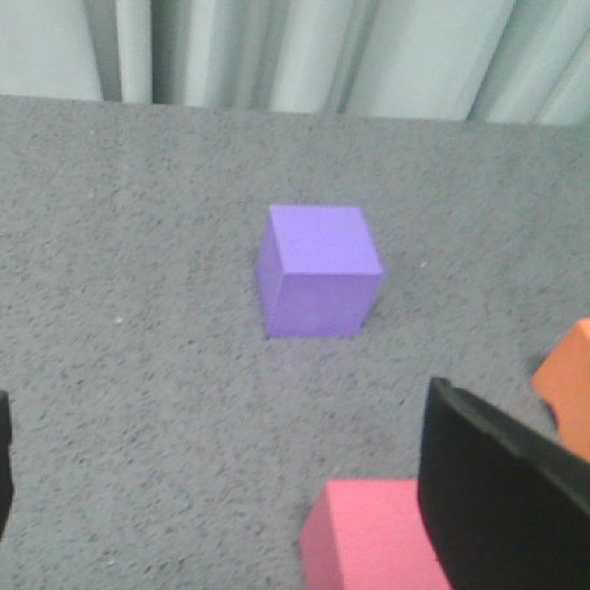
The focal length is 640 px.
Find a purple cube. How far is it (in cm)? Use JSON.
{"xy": [319, 266], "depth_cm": 37.4}
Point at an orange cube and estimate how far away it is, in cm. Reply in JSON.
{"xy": [582, 380], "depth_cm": 36.3}
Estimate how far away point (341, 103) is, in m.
0.625
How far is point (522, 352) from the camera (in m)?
0.424
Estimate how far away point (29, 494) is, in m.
0.325
